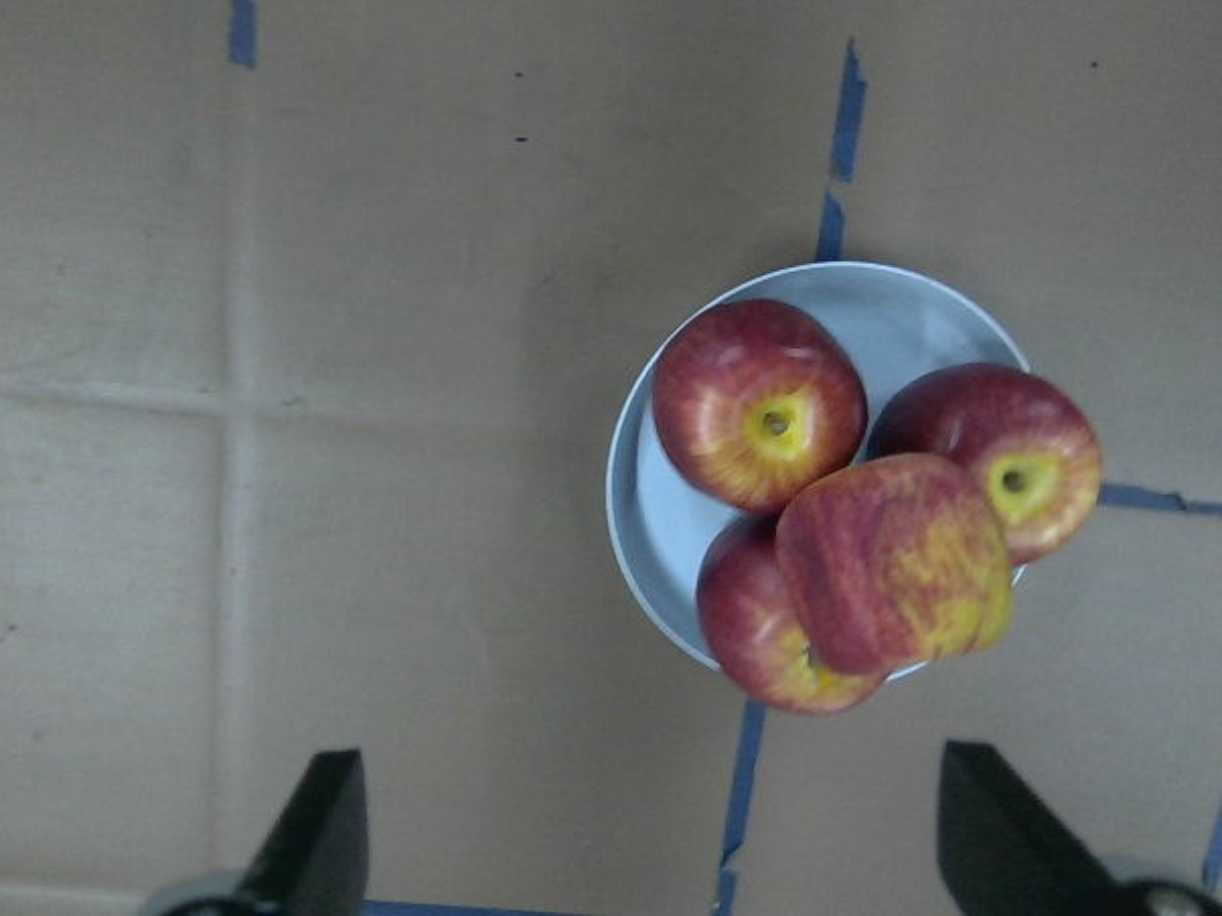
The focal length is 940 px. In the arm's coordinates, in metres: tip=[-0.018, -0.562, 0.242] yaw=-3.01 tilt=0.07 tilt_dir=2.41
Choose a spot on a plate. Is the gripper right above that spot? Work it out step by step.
Plate: at (904, 327)
Spot straight below the gripper: (585, 481)
Gap right in the picture ~ 0.130 m
Gap up in the picture ~ 0.062 m
Picture right, in the arm's axes = (cos(yaw), sin(yaw)) = (cos(-3.01), sin(-3.01)) = (-0.991, -0.131)
Picture up, in the arm's axes = (-sin(yaw), cos(yaw)) = (0.131, -0.991)
Move = gap right * picture right + gap up * picture up = 0.130 * (-0.991, -0.131) + 0.062 * (0.131, -0.991) = (-0.121, -0.078) m
Target = tip + move = (-0.018, -0.562) + (-0.121, -0.078) = (-0.139, -0.640) m
Distance to move = sqrt((-0.121)**2 + (-0.078)**2) = 0.144 m
Lined up (within 0.02 m)? 0.144 >= 0.02, so no
